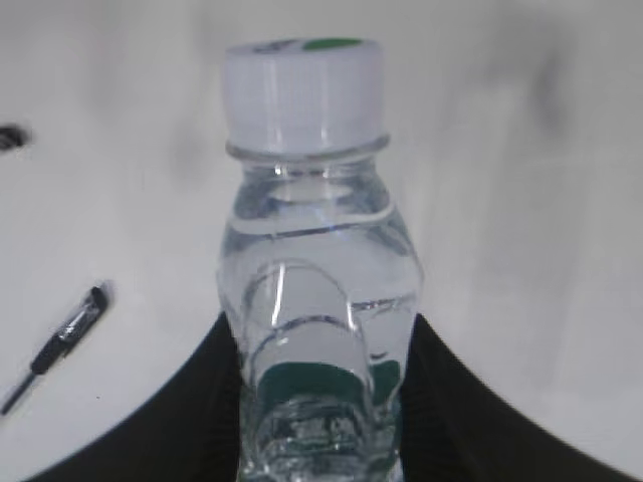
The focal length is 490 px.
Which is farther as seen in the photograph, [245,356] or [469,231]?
[469,231]

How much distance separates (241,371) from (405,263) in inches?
5.84

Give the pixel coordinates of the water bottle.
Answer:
(316, 302)

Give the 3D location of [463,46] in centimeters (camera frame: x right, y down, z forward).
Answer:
(6.0, -7.5, 21.1)

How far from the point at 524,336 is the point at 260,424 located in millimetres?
173

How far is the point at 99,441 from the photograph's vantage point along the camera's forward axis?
6.9 cm

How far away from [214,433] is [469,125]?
17.8 cm

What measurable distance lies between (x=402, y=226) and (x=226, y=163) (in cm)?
9.2

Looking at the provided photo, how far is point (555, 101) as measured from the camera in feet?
0.685

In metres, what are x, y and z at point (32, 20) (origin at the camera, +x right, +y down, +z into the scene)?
(-0.146, -0.101, 0.249)

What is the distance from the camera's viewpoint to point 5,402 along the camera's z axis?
30.6cm

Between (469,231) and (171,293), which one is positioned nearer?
(469,231)

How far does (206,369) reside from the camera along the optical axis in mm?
89

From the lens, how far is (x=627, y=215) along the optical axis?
21.2 cm

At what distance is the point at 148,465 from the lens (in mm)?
62

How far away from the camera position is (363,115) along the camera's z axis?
226 mm

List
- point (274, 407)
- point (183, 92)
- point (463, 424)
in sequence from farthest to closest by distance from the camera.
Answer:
point (183, 92) > point (274, 407) > point (463, 424)

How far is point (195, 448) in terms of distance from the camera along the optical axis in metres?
0.067
